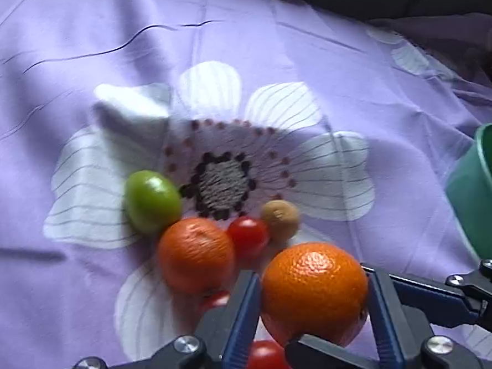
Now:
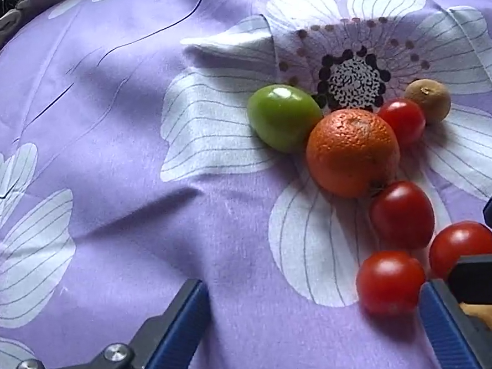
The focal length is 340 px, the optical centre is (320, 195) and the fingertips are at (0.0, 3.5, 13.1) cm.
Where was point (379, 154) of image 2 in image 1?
[213, 269]
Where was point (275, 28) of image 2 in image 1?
[174, 111]
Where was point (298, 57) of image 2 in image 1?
[184, 146]
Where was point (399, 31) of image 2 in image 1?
[280, 146]
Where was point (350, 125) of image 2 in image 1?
[196, 239]
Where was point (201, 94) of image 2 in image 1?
[93, 159]
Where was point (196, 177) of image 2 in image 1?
[69, 244]
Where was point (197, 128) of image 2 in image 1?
[80, 195]
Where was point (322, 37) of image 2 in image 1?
[211, 134]
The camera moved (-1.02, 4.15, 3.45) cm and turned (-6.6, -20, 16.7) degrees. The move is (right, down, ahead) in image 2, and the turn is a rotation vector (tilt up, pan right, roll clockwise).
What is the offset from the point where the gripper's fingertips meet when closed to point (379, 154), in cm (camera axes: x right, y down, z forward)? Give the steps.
Match in image 1: (213, 269)
Lens distortion: too large to triangulate
Depth ≈ 14.3 cm
Right of the camera = (x - centre x) * depth / focal length = (379 - 320) * 14.3 / 340 = 2.5 cm
Down from the camera = (y - centre y) * depth / focal length = (154 - 195) * 14.3 / 340 = -1.7 cm
From the fingertips = (right, down, depth) - fingertips = (2.5, -1.7, 14.3) - (0.0, 3.5, 13.1) = (2.5, -5.2, 1.2) cm
Would the fingertips close on that exact spot? no
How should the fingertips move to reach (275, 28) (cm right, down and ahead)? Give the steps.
Match in image 1: (174, 111)
Lens distortion: too large to triangulate
Depth ≈ 19.3 cm
Right of the camera ≈ -2.8 cm
Down from the camera ≈ -10.4 cm
From the fingertips = (right, down, depth) - fingertips = (-2.8, -10.4, 19.3) - (0.0, 3.5, 13.1) = (-2.8, -13.9, 6.2) cm
Would the fingertips close on that exact spot? no
